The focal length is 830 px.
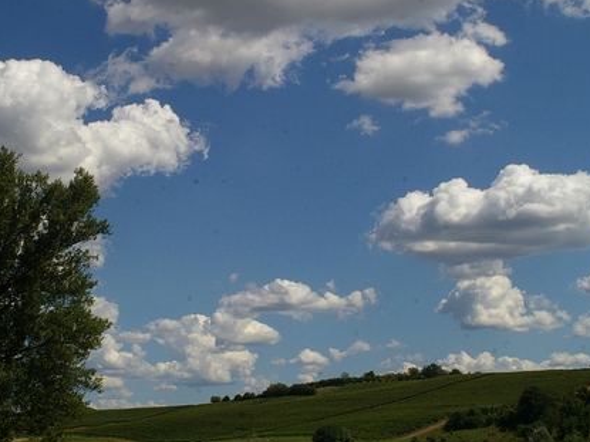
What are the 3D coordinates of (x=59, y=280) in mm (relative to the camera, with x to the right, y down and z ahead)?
(-11800, 2984, 41067)

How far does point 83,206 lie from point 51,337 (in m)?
6.80

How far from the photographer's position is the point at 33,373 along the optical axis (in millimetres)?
38950

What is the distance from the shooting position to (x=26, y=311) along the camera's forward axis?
39.6m

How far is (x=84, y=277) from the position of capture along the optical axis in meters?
41.2

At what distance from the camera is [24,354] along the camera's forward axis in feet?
130

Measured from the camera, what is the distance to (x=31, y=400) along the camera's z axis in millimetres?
38841

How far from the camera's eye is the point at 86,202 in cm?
4186

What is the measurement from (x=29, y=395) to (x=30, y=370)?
1.18m

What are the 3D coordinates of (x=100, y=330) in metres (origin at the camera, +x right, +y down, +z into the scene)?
(-9.51, 5.32, 40.32)

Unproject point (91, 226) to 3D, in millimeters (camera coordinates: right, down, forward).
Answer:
(-10403, 296, 41953)

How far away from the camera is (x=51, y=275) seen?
40934 mm

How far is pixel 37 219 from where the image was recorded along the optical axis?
41.1m

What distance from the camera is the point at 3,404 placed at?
37.8 metres
